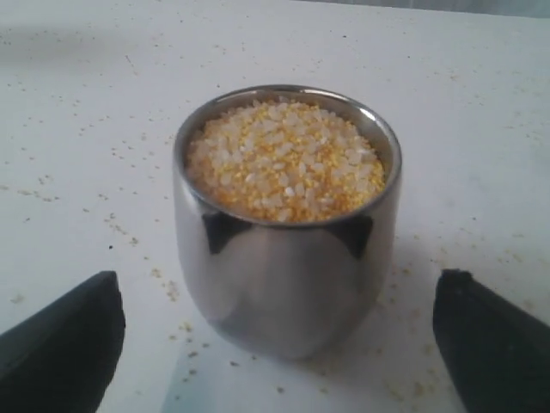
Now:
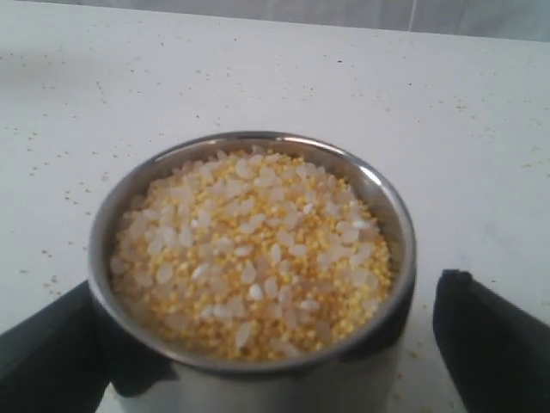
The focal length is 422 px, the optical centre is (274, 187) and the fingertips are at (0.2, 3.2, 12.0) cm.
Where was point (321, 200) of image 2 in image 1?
[333, 135]
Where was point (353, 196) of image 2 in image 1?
[357, 133]
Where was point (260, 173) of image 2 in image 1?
[287, 116]
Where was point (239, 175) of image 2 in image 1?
[271, 117]
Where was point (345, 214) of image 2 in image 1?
[351, 144]
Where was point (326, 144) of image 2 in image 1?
[336, 94]
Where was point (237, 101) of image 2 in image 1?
[253, 73]
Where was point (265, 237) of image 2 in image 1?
[293, 158]
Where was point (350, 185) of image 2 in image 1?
[354, 125]
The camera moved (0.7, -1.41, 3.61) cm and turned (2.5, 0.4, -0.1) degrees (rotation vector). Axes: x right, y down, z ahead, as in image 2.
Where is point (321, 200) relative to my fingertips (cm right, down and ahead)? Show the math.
In image 1: (333, 135)
Lens distortion: small
Without the rotation = (333, 135) rotated by (-2.5, -0.4, 0.1) degrees = (330, 154)
Disparity in y = 154 - 200 = -46 px
Pixels from centre = 154 - 187 = -33 px
Depth = (focal length * move down - pixels from centre * move ahead) / disparity = (422 * (-1.41) - (-33) * 3.61) / (-46) = (-595.02 - (-119.13)) / (-46) = -475.89 / (-46) = 10.3 cm
Right of the camera = (x - centre x) * depth / focal length = (321 - 274) * 10.3 / 422 = 1.1 cm
Down from the camera = (y - centre y) * depth / focal length = (200 - 187) * 10.3 / 422 = 0.3 cm
Offset = (right, down, depth) - fingertips = (1.1, 0.3, 10.3) - (0.2, 3.2, 12.0) = (0.9, -2.9, -1.7) cm
Would the fingertips close on that exact spot? no
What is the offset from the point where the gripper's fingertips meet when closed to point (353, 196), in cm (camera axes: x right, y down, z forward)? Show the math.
In image 1: (357, 133)
Lens distortion: small
Without the rotation = (357, 133) rotated by (-2.5, -0.4, 0.1) degrees = (354, 152)
Disparity in y = 152 - 196 = -44 px
Pixels from centre = 152 - 187 = -35 px
Depth = (focal length * move down - pixels from centre * move ahead) / disparity = (422 * (-1.41) - (-35) * 3.61) / (-44) = (-595.02 - (-126.35)) / (-44) = -468.67 / (-44) = 10.7 cm
Right of the camera = (x - centre x) * depth / focal length = (353 - 274) * 10.7 / 422 = 2.0 cm
Down from the camera = (y - centre y) * depth / focal length = (196 - 187) * 10.7 / 422 = 0.2 cm
Offset = (right, down, depth) - fingertips = (2.0, 0.2, 10.7) - (0.2, 3.2, 12.0) = (1.8, -3.0, -1.3) cm
Would the fingertips close on that exact spot? no
